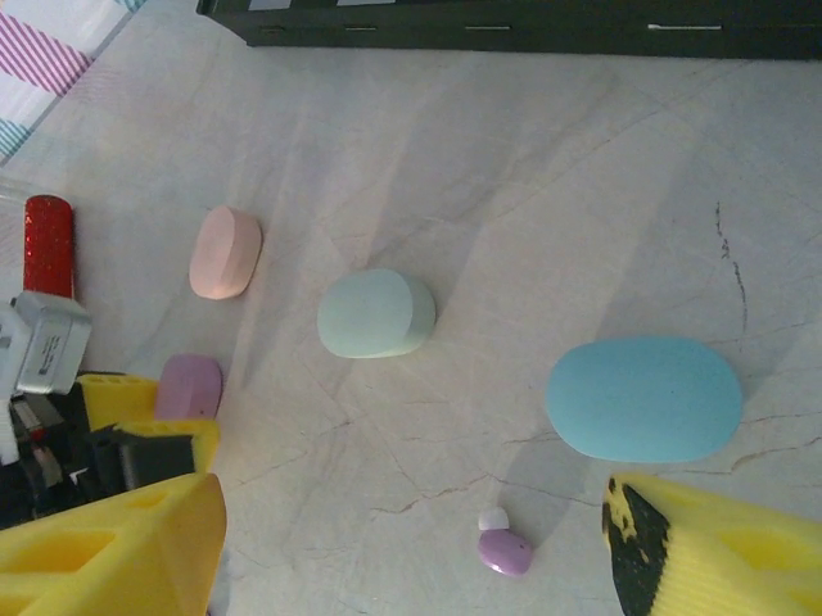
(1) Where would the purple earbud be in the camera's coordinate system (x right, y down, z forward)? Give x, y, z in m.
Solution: (0.039, 0.094, 0.194)
